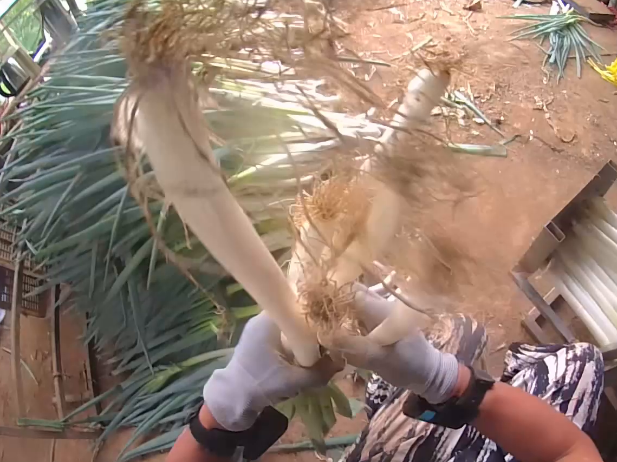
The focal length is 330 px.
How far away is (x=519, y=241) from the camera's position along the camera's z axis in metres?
0.789

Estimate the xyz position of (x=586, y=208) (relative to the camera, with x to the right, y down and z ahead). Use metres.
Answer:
(0.584, -0.061, 0.528)

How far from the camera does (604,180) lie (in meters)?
0.476

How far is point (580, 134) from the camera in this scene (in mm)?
879

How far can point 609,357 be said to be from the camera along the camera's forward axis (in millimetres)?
428

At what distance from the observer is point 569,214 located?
54.7 centimetres

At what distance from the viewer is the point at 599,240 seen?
1.650 ft

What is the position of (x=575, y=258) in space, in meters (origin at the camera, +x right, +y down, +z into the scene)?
(0.554, 0.048, 0.532)

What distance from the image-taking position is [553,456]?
0.637 ft

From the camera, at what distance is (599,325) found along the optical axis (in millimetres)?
461

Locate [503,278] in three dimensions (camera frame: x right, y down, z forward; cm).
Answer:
(50.2, 12.0, 75.4)

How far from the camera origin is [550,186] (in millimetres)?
821
